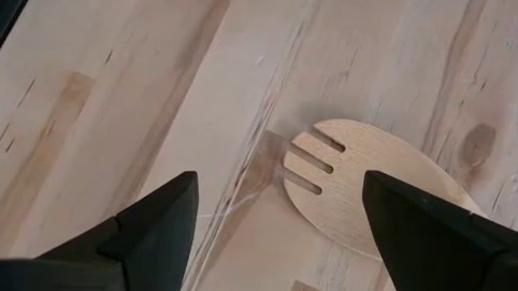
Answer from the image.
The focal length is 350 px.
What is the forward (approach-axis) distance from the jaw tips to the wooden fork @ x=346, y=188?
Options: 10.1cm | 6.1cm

6.1cm

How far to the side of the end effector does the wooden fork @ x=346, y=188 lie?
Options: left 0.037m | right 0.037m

right 0.037m

